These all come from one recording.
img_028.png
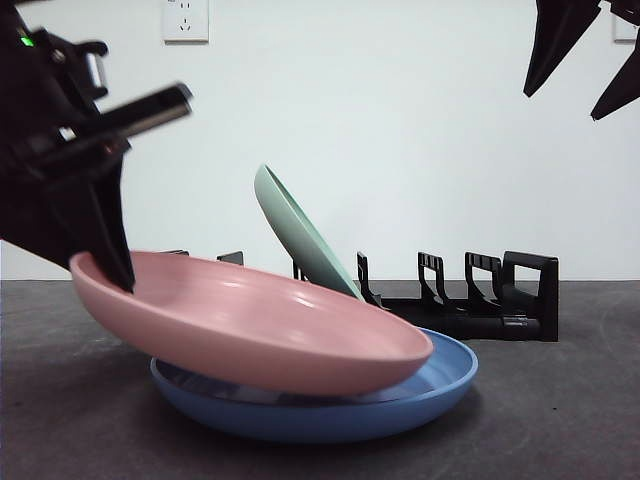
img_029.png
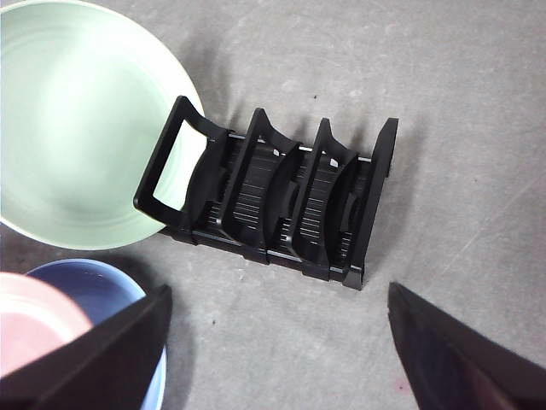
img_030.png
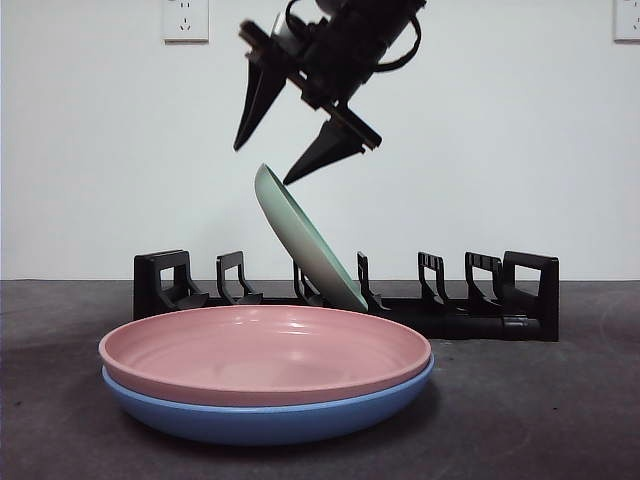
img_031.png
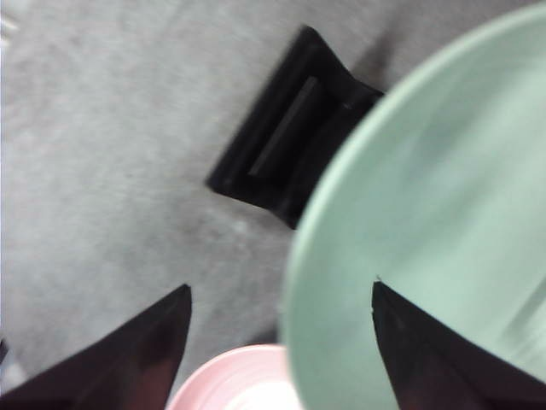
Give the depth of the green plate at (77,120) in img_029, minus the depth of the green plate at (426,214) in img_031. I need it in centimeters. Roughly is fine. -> 17 centimeters.
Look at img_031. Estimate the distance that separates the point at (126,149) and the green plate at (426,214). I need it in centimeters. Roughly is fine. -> 33 centimeters.
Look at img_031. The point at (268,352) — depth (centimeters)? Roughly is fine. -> 27 centimeters.
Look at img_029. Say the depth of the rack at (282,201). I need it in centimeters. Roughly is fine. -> 34 centimeters.
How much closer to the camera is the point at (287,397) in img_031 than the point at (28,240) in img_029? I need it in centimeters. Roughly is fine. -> 11 centimeters.
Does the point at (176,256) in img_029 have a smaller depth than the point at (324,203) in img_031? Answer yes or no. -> No.
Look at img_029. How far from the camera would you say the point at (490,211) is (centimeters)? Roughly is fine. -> 32 centimeters.
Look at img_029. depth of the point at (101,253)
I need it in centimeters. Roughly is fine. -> 38 centimeters.
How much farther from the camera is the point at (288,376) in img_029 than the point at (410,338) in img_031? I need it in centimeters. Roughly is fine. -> 22 centimeters.
